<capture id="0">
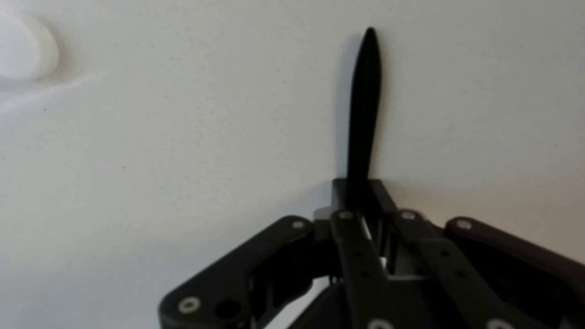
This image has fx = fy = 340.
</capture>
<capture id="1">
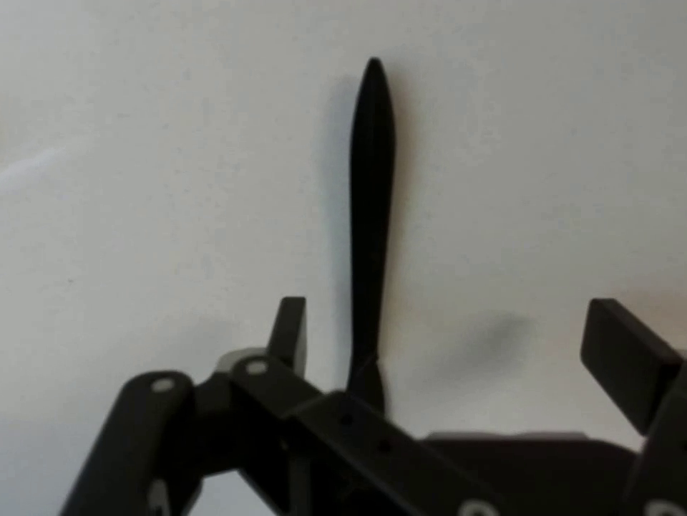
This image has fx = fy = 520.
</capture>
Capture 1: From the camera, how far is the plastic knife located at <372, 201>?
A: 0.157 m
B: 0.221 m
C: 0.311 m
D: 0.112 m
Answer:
A
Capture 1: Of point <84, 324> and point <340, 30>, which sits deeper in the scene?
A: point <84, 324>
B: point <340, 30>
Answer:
A
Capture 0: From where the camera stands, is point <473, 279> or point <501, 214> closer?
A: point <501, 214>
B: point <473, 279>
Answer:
B
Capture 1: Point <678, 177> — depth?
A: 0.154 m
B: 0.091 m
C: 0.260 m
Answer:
A
